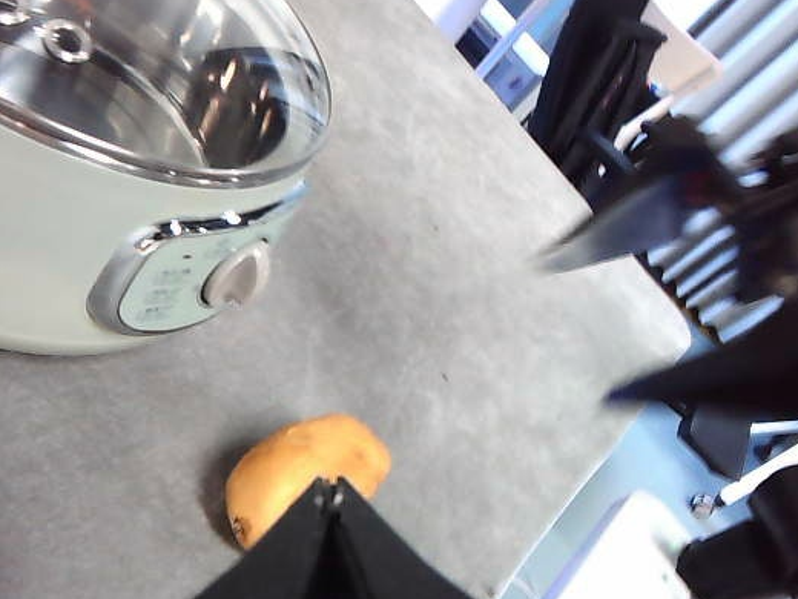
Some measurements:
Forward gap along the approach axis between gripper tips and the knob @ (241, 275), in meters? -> 0.20 meters
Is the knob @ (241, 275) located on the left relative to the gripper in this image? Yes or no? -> yes
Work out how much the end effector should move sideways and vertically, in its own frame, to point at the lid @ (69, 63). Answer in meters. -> left 0.14 meters, up 0.09 meters
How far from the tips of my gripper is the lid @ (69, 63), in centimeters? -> 35 centimeters
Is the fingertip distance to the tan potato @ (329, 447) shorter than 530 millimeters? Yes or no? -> yes
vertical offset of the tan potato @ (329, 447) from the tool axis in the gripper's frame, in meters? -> down 0.10 meters
